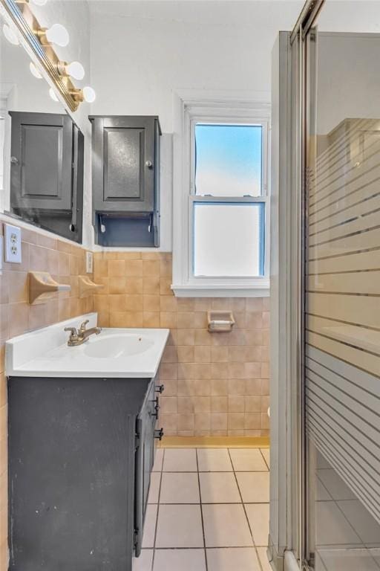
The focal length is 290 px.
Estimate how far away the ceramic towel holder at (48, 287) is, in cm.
118.0
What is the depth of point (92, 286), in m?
1.73
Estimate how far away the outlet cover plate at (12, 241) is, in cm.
104.7
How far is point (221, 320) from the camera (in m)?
1.97
